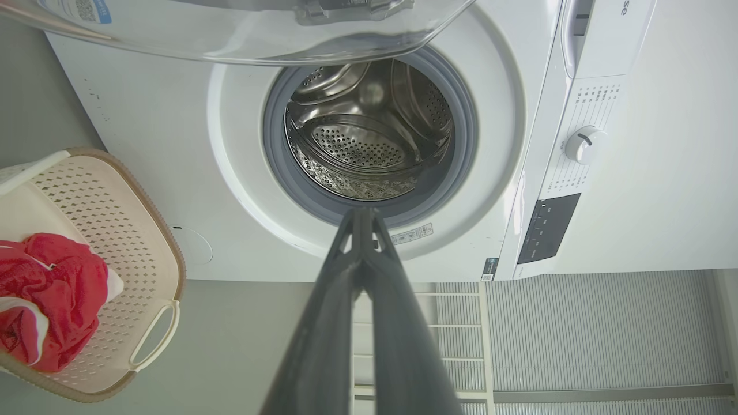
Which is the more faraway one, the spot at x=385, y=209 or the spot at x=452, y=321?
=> the spot at x=452, y=321
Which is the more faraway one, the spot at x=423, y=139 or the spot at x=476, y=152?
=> the spot at x=423, y=139
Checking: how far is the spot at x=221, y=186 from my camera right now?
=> 50.8 centimetres
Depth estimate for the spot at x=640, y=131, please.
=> 43.5 centimetres
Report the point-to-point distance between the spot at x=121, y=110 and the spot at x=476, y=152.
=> 57.5 centimetres
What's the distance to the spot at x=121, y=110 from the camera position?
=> 44.3 centimetres
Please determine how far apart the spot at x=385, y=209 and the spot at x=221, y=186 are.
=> 30.3 centimetres
